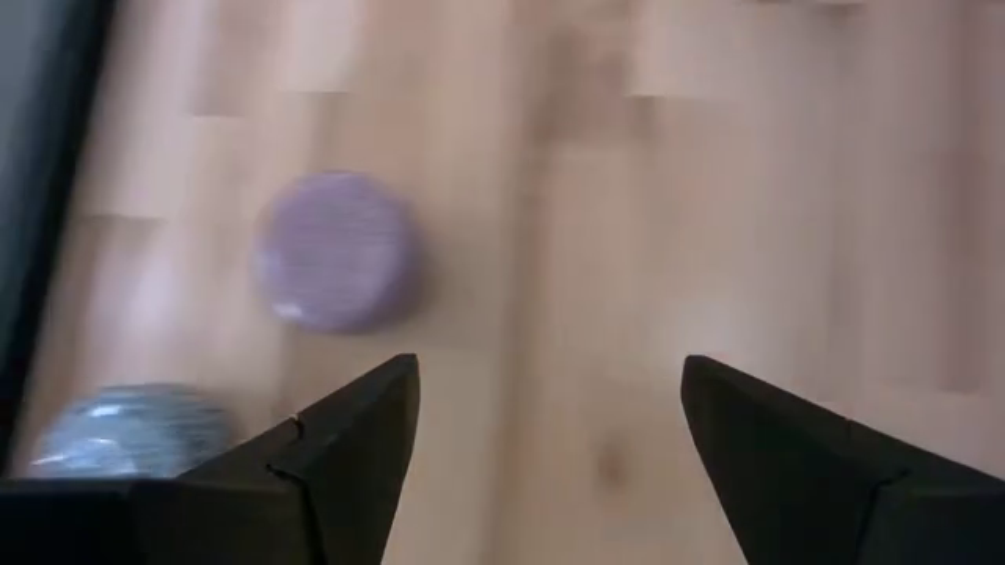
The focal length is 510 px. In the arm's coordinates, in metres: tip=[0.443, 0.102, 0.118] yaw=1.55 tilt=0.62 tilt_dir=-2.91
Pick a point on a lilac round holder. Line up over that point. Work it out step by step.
Lilac round holder: pixel (338, 251)
Where the gripper would land: (576, 395)
Offset right in the picture ≈ -0.081 m
Offset up in the picture ≈ 0.049 m
Picture right, in the arm's axes = (cos(yaw), sin(yaw)) = (cos(1.55), sin(1.55)) = (0.021, 1.000)
Picture up, in the arm's axes = (-sin(yaw), cos(yaw)) = (-1.000, 0.021)
Move = offset right * picture right + offset up * picture up = -0.081 * (0.021, 1.000) + 0.049 * (-1.000, 0.021) = (-0.051, -0.080) m
Target = tip + move = (0.443, 0.102) + (-0.051, -0.080) = (0.392, 0.022) m
Distance to move = sqrt((-0.051)^2 + (-0.080)^2) = 0.095 m
Already lined up (within 0.02 m)? 0.095 >= 0.02, so no
